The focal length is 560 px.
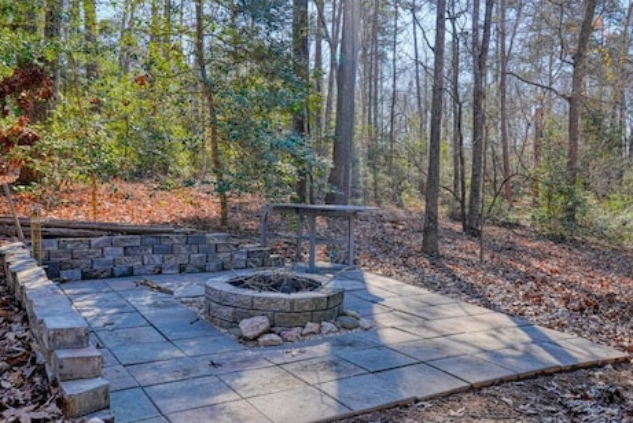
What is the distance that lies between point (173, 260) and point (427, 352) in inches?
140

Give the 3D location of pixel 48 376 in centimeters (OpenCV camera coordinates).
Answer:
(-142, 88, 304)

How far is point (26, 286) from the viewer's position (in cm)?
412

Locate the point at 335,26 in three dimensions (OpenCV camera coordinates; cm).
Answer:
(58, -554, 1654)

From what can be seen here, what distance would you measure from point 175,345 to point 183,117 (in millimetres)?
5232

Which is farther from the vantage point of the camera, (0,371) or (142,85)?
(142,85)

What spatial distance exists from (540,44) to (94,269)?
655 inches

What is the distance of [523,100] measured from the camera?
71.8 feet

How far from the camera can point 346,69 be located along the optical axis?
34.3 ft

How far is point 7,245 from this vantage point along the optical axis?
606 cm

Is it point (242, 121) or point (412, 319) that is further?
point (242, 121)

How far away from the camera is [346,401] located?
3023 mm

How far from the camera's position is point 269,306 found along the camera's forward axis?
14.1 ft

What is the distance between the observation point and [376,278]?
6648 millimetres

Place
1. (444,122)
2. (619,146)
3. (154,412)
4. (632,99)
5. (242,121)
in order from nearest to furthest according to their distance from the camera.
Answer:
(154,412) → (242,121) → (619,146) → (632,99) → (444,122)

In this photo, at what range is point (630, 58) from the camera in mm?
17992

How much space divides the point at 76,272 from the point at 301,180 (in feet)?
15.6

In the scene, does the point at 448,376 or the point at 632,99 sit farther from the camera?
the point at 632,99

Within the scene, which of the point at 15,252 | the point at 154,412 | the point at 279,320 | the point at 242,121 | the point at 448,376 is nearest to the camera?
the point at 154,412

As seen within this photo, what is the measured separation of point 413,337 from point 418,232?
21.8ft

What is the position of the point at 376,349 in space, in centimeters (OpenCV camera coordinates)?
(43, 97, 396)

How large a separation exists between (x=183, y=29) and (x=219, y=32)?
21.2 inches

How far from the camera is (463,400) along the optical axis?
125 inches
